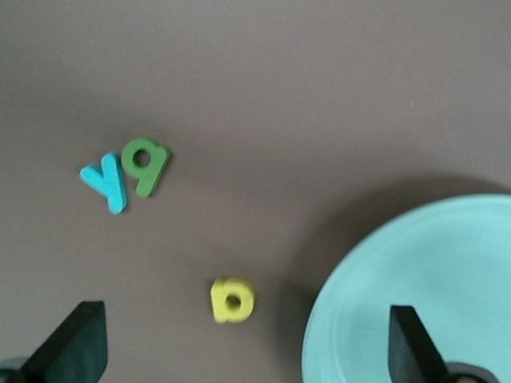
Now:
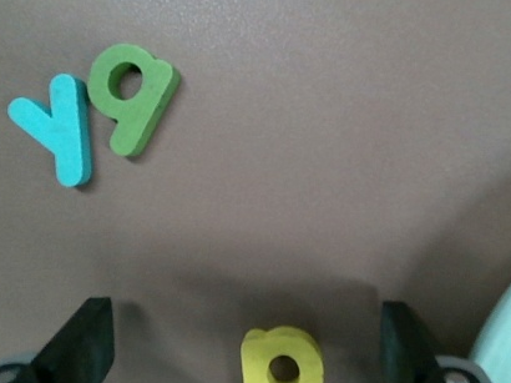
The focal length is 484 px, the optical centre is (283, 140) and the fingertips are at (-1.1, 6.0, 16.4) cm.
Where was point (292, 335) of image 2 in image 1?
[237, 282]
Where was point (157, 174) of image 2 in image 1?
[162, 203]
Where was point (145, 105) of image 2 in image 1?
[153, 171]
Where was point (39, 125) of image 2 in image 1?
[97, 182]
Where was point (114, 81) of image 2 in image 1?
[135, 158]
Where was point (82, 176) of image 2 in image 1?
[122, 207]
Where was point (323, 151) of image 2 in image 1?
[254, 188]
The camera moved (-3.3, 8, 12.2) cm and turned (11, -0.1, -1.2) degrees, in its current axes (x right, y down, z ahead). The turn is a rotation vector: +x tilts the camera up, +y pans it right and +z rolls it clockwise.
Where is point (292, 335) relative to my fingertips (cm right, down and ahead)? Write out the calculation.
Match in image 1: (237, 282)
Lens distortion: small
With the camera's turn undone = (237, 282) rotated by (-11, 0.1, 1.2) degrees = (230, 389)
Disparity in x = 230 - 292 = -62 px
Pixels from centre = 230 - 283 = -53 px
Depth = (focal length · move right - pixels from centre · move ahead) / disparity = (484 · (-3.3) - (-53) · 12.2) / (-62) = (-1597.2 - (-646.6)) / (-62) = -950.6 / (-62) = 15.3 cm
Right of the camera = (x - centre x) · depth / focal length = (292 - 283) · 15.3 / 484 = 0.3 cm
Down from the camera = (y - centre y) · depth / focal length = (335 - 140) · 15.3 / 484 = 6.2 cm
Offset = (right, down, depth) - fingertips = (0.3, 6.2, 15.3) - (-1.1, 6.0, 16.4) = (1.4, 0.2, -1.1) cm
Between the fingers? yes
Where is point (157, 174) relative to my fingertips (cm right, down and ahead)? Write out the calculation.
Match in image 1: (162, 203)
Lens distortion: small
With the camera's turn undone = (162, 203) rotated by (-11, 0.1, 1.2) degrees = (155, 298)
Disparity in y = 298 - 174 = 124 px
Pixels from centre = 298 - 140 = 158 px
Depth = (focal length · move down - pixels from centre · move ahead) / disparity = (484 · 8 - 158 · 12.2) / 124 = (3872 - 1927.6) / 124 = 1944.4 / 124 = 15.7 cm
Right of the camera = (x - centre x) · depth / focal length = (157 - 283) · 15.7 / 484 = -4.1 cm
Down from the camera = (y - centre y) · depth / focal length = (174 - 140) · 15.7 / 484 = 1.1 cm
Offset = (right, down, depth) - fingertips = (-4.1, 1.1, 15.7) - (-1.1, 6.0, 16.4) = (-3.0, -4.9, -0.7) cm
Between the fingers? no
